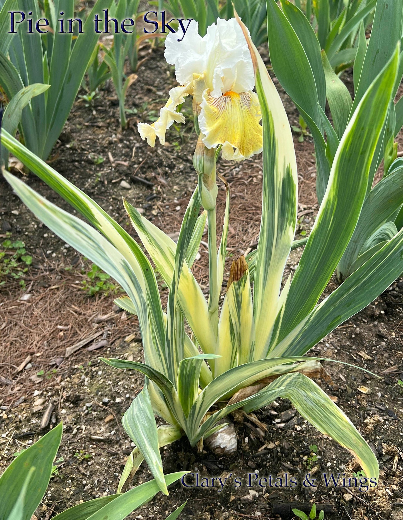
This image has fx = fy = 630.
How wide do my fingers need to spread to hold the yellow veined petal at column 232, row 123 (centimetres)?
I'd put it at 6 cm.
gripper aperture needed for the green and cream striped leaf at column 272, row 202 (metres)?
I'd put it at 0.03 m.
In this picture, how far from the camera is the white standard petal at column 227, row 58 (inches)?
Close to 22 in.
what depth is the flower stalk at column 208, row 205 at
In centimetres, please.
Approximately 61 cm.
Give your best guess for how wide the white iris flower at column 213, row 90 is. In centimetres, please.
Roughly 11 cm.
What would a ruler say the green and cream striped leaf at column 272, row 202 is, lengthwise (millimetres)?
It comes to about 336 mm.
